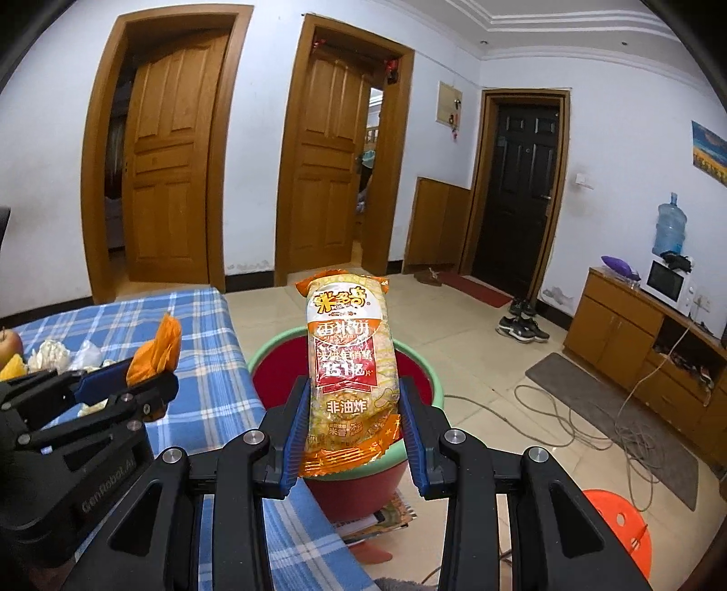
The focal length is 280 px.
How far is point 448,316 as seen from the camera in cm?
181.4

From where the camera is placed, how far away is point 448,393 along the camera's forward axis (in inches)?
43.88

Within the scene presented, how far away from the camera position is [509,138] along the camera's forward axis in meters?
2.083

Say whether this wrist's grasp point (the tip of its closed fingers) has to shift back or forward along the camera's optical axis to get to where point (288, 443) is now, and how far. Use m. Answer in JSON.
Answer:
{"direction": "back", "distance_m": 0.054}

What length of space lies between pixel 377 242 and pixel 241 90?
63.69 inches

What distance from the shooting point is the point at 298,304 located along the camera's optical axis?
1732mm

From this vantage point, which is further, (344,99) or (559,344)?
(344,99)

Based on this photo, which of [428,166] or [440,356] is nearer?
[440,356]

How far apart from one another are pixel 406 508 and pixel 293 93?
204.6cm

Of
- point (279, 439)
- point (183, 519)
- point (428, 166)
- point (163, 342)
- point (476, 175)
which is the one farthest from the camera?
point (476, 175)

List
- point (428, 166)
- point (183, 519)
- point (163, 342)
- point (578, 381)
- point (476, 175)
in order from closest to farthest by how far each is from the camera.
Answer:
point (183, 519) < point (163, 342) < point (578, 381) < point (428, 166) < point (476, 175)

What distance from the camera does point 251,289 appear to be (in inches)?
72.79

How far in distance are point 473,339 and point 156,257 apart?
2263mm

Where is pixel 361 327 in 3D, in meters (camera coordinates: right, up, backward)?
(0.002, -0.007, -0.123)

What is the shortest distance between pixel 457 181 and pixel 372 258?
3.733 feet

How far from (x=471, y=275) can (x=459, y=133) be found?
1.483 metres

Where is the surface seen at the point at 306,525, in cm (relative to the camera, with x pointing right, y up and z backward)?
(-3.5, -14.7, -15.0)

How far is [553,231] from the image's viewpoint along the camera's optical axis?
1825 millimetres

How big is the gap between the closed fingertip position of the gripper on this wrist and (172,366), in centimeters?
10.4

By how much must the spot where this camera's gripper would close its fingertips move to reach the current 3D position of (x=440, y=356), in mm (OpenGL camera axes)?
(421, -191, -1245)

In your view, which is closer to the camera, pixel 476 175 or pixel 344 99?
pixel 344 99

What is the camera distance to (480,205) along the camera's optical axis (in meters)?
2.506

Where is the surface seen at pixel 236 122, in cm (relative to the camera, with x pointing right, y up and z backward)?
(-72.5, 113.1, -128.7)

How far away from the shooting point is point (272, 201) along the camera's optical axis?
65.19 inches

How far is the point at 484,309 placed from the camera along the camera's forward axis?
1995mm

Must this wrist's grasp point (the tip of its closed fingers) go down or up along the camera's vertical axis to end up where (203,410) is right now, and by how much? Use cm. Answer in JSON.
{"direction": "down", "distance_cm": 5.9}

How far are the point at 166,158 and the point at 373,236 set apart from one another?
5.908 feet
